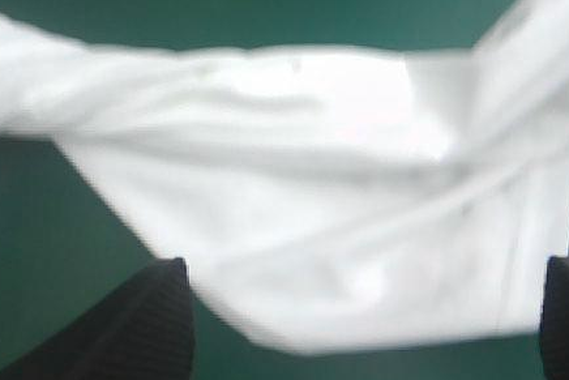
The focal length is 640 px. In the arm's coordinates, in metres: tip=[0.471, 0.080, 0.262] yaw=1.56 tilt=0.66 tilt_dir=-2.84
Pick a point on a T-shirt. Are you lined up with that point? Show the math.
T-shirt: pixel (356, 191)
Going straight down, the gripper lands at: (441, 306)
Error right in the image ≈ -0.040 m
Error up in the image ≈ 0.052 m
Image right, in the arm's axes = (cos(yaw), sin(yaw)) = (cos(1.56), sin(1.56)) = (0.011, 1.000)
Image up, in the arm's axes = (-sin(yaw), cos(yaw)) = (-1.000, 0.011)
Move = error right × image right + error up × image up = -0.040 × (0.011, 1.000) + 0.052 × (-1.000, 0.011) = (-0.052, -0.039) m
Target = tip + move = (0.471, 0.080) + (-0.052, -0.039) = (0.419, 0.041) m
Length of the move = √((-0.052)² + (-0.039)²) = 0.065 m
Lined up (within 0.02 m)? 0.065 ≥ 0.02, so no
